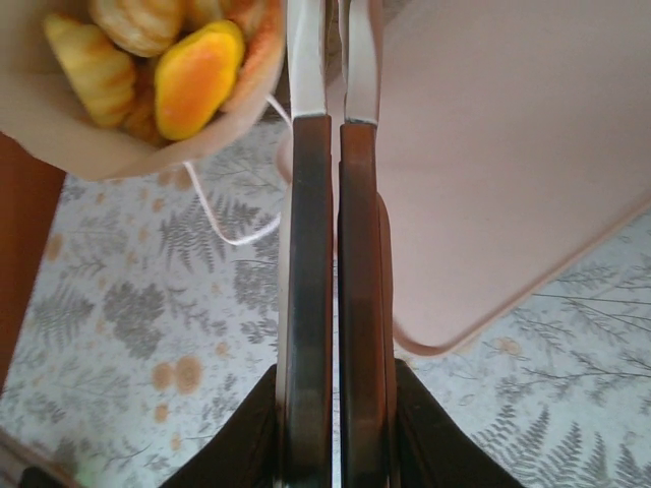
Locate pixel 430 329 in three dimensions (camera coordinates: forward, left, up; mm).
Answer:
(304, -80, -63)

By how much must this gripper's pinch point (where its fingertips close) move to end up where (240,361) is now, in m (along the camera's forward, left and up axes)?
(0.294, 0.087, -0.080)

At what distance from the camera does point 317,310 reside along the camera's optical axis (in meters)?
0.073

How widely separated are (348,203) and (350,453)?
4.5 centimetres

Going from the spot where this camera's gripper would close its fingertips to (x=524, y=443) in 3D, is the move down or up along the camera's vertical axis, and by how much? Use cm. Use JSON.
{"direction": "down", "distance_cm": 9.8}

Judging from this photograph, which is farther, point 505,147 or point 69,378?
point 69,378

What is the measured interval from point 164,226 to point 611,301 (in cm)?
46.1

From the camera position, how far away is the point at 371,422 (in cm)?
6.7

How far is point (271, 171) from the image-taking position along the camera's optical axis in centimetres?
42.7

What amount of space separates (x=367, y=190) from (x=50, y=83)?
361 millimetres

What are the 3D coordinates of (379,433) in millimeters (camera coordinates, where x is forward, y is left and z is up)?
(66, -9, -31)

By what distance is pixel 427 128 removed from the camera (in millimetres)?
343

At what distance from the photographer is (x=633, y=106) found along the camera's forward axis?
0.271m

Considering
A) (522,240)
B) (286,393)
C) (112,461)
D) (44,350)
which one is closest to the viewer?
(286,393)

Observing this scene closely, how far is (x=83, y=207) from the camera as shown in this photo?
599 mm

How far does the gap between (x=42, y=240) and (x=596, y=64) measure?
31.84 inches

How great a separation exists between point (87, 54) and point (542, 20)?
1.188 feet

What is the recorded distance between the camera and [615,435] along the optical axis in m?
0.238

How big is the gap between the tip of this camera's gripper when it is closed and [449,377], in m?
0.225

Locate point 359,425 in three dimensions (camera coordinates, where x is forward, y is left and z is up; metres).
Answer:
(0.067, -0.006, -0.030)

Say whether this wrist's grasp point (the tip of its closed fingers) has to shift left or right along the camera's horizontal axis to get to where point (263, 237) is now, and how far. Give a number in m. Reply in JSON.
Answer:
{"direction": "left", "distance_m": 0.067}

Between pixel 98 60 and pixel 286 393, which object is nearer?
pixel 286 393

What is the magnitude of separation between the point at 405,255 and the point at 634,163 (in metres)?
0.168

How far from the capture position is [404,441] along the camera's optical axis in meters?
0.066

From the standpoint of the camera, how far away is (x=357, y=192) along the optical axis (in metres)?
0.081

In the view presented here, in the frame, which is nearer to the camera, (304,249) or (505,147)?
(304,249)

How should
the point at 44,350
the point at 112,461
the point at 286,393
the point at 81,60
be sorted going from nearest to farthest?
the point at 286,393
the point at 81,60
the point at 112,461
the point at 44,350
